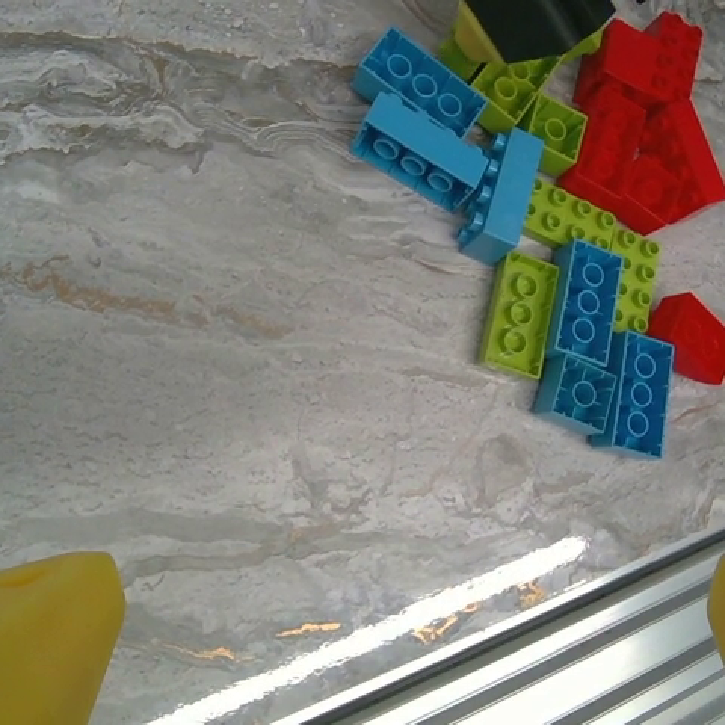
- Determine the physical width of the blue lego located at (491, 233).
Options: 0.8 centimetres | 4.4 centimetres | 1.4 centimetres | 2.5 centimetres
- 2.5 centimetres
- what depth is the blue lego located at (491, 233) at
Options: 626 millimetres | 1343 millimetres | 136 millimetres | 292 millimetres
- 292 millimetres
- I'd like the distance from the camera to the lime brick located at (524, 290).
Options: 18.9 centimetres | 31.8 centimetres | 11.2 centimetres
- 31.8 centimetres
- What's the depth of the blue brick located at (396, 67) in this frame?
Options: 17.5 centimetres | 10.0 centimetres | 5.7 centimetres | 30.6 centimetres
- 30.6 centimetres
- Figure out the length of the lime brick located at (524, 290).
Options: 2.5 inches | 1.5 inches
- 2.5 inches
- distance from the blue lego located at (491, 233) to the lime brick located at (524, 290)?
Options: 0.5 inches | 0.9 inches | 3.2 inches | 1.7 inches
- 1.7 inches
